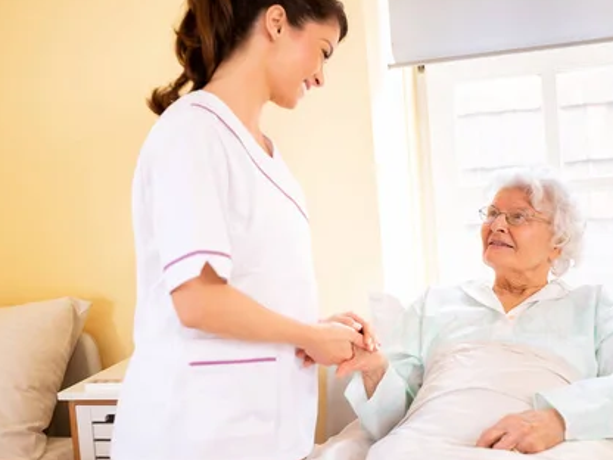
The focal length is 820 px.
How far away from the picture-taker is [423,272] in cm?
263

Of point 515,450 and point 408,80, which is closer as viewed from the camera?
point 515,450

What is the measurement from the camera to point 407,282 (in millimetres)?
2516

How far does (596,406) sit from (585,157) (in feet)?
3.73

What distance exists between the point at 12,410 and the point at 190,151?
141 cm

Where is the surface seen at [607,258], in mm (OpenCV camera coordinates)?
(925, 88, 2509)

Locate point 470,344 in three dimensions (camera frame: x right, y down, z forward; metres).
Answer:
(0.37, 0.26, 1.84)

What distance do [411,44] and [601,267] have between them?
0.90 meters

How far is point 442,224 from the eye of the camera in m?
2.64

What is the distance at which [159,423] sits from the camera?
1234mm

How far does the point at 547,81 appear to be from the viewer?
250 centimetres

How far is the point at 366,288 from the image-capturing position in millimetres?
2337

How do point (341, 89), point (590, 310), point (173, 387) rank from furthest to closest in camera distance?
point (341, 89), point (590, 310), point (173, 387)

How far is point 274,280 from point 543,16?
1.38 m

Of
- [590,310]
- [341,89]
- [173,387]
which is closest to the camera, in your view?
[173,387]

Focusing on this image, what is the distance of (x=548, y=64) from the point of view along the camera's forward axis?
2499mm

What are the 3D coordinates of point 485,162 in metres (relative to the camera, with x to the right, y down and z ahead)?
(0.57, -0.21, 2.60)

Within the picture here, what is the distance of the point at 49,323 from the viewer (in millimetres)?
2397

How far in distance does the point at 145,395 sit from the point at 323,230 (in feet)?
3.88

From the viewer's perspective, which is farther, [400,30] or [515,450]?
[400,30]

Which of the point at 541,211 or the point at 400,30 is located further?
the point at 400,30

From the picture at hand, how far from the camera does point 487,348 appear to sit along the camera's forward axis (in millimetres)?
1809

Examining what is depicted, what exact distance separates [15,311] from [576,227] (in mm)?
1591
